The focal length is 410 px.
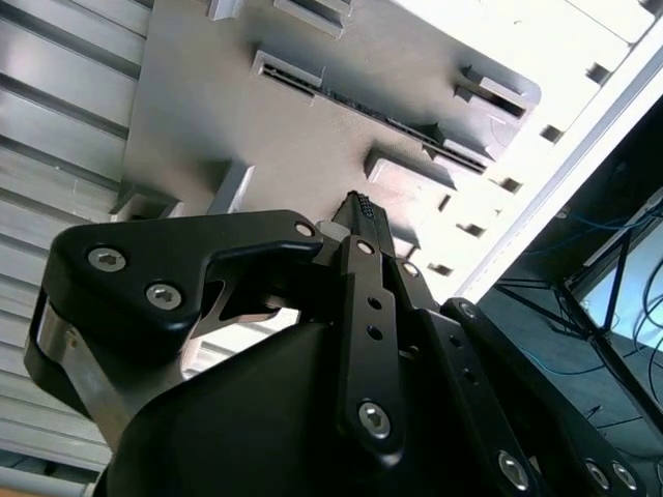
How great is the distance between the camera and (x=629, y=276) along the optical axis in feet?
3.963

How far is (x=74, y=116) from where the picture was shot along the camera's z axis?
24.9cm

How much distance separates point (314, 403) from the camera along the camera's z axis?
0.072 m

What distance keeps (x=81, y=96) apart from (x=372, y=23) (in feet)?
0.574

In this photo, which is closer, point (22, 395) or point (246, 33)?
point (246, 33)

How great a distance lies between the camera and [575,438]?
3.35 inches

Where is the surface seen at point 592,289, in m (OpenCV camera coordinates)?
(0.777, 0.131, 1.206)

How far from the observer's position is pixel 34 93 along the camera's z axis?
0.793 feet

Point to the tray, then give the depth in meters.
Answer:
[260, 136], 0.249 meters

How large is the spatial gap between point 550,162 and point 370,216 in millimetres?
174

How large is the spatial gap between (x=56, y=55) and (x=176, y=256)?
21.9 centimetres

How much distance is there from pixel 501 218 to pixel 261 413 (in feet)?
0.864

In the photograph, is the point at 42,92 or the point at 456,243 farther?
the point at 456,243

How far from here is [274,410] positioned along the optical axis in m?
0.067

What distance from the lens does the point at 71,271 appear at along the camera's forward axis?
7.1 centimetres

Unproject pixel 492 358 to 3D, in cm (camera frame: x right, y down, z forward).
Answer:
(4.2, 3.0, 10.7)

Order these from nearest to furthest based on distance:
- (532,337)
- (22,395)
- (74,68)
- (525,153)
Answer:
(74,68)
(525,153)
(22,395)
(532,337)

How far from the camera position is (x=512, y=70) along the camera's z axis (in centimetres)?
23.1
